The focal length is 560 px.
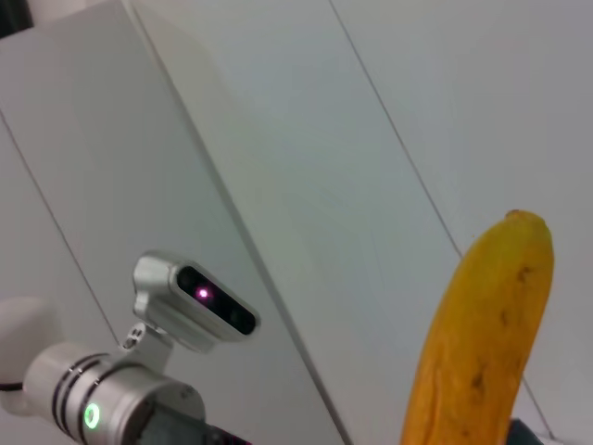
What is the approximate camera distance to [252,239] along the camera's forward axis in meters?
1.31

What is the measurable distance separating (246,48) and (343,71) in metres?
0.24

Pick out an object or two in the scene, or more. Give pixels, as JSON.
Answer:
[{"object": "banana", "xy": [483, 342]}]

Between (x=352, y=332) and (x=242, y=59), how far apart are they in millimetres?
480

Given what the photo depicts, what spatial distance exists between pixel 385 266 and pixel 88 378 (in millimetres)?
450

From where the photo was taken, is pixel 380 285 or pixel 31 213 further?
pixel 31 213

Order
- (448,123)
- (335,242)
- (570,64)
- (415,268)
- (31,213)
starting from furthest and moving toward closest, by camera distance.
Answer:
1. (31,213)
2. (335,242)
3. (415,268)
4. (448,123)
5. (570,64)

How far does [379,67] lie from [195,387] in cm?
95.1

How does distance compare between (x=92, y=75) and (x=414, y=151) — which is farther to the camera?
(x=92, y=75)

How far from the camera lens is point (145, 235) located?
1287 mm

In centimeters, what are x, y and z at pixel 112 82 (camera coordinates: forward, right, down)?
(130.1, -43.7, -32.5)

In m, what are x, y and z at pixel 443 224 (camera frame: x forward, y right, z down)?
(0.569, 0.142, 0.000)

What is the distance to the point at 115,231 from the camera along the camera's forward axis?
1278 millimetres

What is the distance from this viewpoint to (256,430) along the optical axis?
1.28 m

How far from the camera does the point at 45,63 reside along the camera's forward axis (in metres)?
1.28

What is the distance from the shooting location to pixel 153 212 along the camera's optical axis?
4.244ft

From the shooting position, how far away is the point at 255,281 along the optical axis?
1319 mm

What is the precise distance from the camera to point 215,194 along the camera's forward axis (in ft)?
4.32
